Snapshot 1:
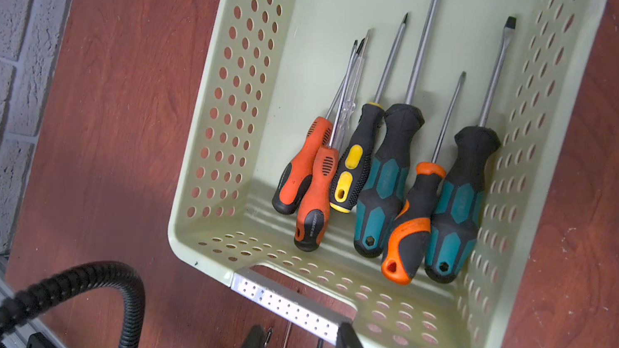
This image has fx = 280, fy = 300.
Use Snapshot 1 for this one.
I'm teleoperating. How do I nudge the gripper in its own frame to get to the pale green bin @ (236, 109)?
6 centimeters left, 3 centimeters up and 18 centimeters forward, gripper frame.

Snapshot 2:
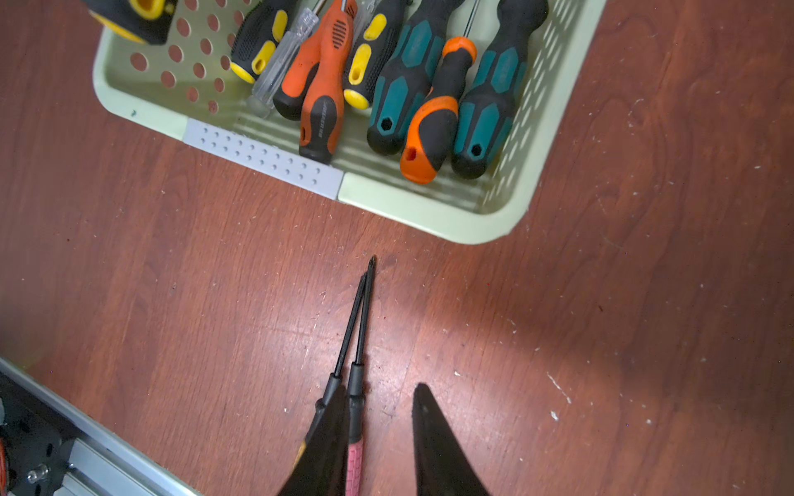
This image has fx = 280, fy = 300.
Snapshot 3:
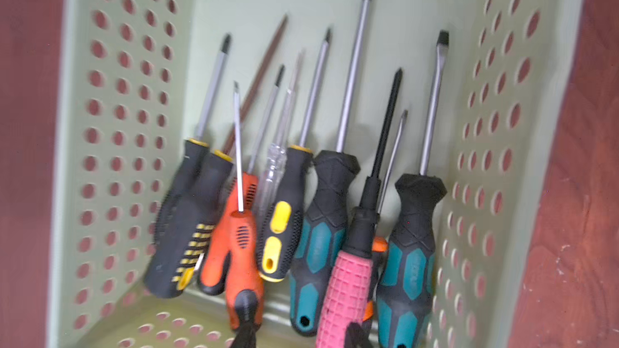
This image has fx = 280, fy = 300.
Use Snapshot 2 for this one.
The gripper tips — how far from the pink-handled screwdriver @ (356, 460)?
About 10 centimeters.

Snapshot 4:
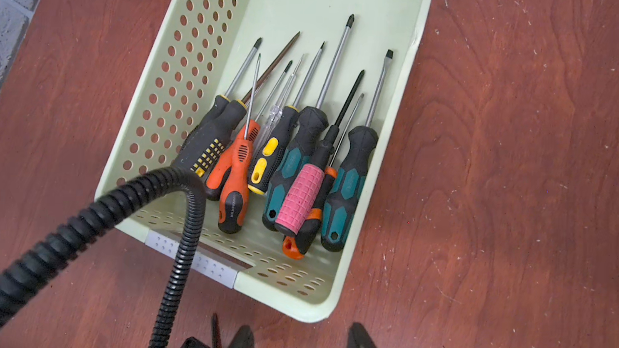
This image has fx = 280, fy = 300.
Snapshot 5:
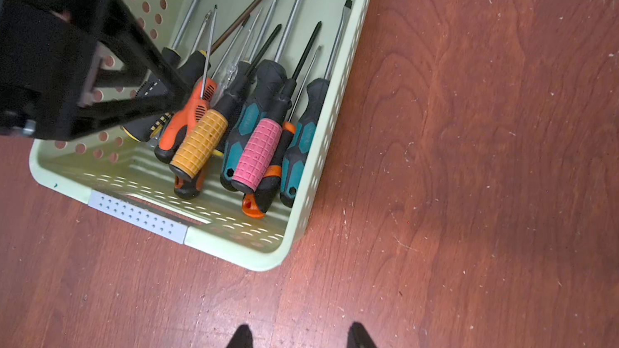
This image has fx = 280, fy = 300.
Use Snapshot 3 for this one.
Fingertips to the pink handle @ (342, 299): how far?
The fingertips are 6 centimeters from the pink handle @ (342, 299).

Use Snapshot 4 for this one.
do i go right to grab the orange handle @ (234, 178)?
no

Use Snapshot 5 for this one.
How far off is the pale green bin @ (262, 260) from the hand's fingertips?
I'd put it at 7 centimeters.

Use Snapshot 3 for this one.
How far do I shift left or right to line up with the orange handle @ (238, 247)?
That's 4 centimeters left.

